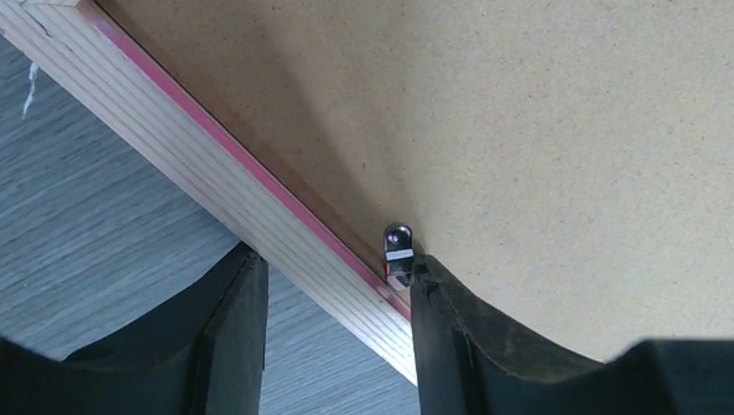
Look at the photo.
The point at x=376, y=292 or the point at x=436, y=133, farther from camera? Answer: point at x=376, y=292
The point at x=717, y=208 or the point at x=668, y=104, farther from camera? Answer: point at x=717, y=208
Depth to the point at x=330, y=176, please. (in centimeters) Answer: 14.4
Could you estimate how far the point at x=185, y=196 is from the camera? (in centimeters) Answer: 14.2
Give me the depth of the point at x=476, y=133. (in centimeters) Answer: 14.3
